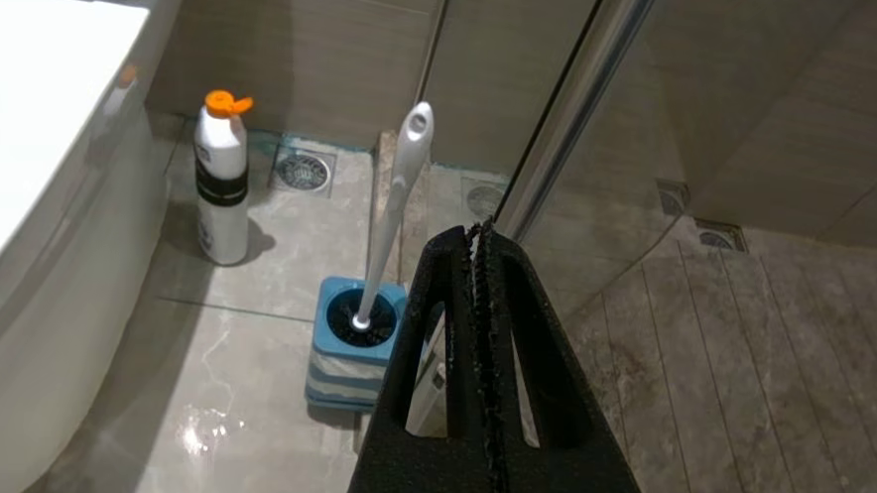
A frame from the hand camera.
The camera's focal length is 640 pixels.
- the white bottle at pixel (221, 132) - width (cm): 6.1
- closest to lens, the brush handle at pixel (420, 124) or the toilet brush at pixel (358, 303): brush handle
